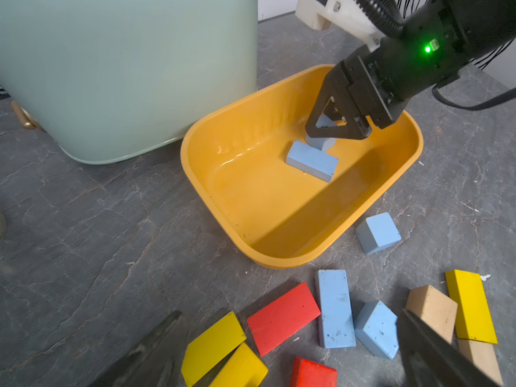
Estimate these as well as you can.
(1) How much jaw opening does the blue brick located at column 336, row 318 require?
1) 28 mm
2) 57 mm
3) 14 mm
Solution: 1) 28 mm
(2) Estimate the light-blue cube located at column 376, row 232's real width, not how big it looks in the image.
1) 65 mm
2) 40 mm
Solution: 2) 40 mm
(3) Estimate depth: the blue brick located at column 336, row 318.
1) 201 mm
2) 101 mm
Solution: 1) 201 mm
